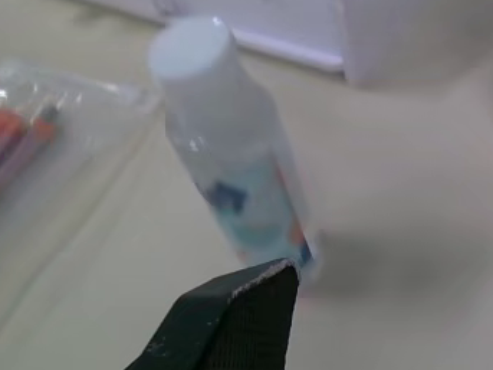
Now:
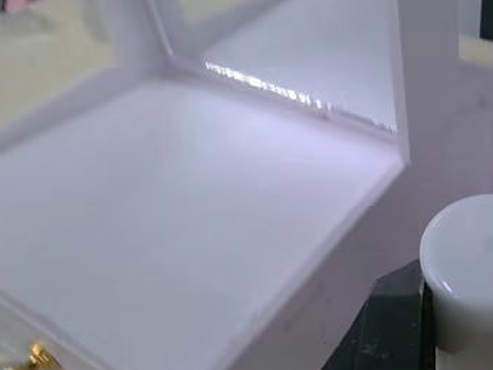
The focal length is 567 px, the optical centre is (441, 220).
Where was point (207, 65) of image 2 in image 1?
out of view
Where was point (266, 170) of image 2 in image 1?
out of view
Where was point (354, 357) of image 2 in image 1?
on the gripper
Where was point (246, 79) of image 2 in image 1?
out of view
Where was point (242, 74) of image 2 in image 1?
out of view
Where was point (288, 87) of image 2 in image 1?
out of view
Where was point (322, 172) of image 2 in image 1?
out of view
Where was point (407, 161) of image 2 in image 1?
out of view
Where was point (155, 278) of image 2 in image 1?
out of view
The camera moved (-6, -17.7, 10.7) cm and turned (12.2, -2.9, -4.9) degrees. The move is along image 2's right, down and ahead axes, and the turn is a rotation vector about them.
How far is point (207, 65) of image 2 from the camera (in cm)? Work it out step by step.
In image 1: out of view, so can't triangulate
Depth ~ 29.1 cm
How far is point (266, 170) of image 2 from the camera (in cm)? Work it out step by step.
In image 1: out of view, so can't triangulate
Depth ~ 22.3 cm
